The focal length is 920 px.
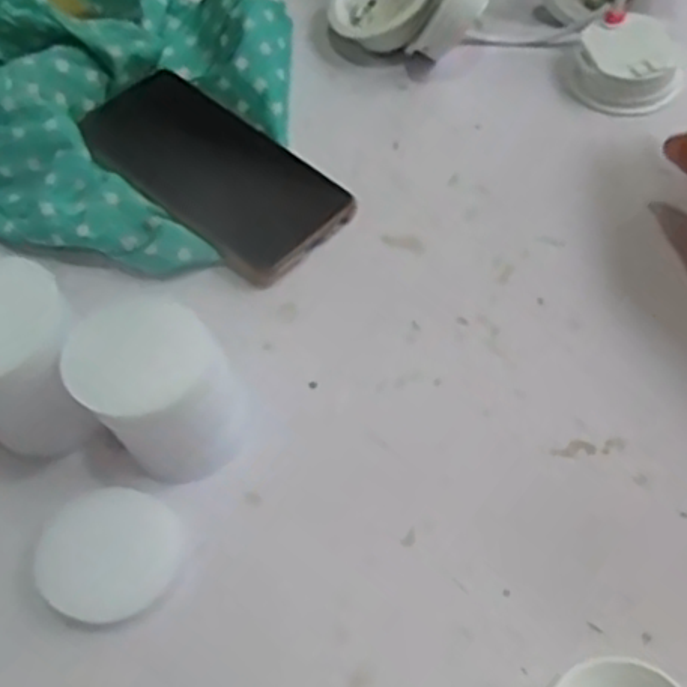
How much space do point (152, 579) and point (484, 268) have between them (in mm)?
229

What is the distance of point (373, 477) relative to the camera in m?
0.423

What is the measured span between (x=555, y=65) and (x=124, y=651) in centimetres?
41.8

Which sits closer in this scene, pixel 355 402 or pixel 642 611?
pixel 642 611

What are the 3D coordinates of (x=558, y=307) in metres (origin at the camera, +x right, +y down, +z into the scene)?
(0.111, -0.018, 0.465)

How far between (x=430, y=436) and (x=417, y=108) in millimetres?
221

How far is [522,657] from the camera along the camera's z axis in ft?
1.209

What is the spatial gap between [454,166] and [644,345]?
0.158 meters

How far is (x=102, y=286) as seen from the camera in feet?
1.627

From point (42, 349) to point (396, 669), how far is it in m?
0.200

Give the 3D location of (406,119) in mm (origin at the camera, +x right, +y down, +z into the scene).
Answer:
(39, -132, 552)

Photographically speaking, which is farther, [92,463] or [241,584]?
[92,463]

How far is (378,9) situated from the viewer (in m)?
0.598

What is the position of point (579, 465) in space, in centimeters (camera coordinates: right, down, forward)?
(10.9, 5.7, 41.4)

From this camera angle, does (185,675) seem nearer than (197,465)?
Yes

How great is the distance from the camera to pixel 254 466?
0.431 metres

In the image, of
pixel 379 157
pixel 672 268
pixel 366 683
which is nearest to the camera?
pixel 366 683

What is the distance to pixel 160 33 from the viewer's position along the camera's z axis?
22.86 inches

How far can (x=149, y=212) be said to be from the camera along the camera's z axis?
502 millimetres

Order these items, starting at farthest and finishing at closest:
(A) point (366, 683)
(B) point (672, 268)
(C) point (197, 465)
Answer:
(B) point (672, 268), (C) point (197, 465), (A) point (366, 683)

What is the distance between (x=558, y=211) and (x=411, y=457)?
171mm

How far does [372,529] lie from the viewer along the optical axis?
0.409 meters

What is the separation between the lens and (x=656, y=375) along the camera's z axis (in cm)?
43.7
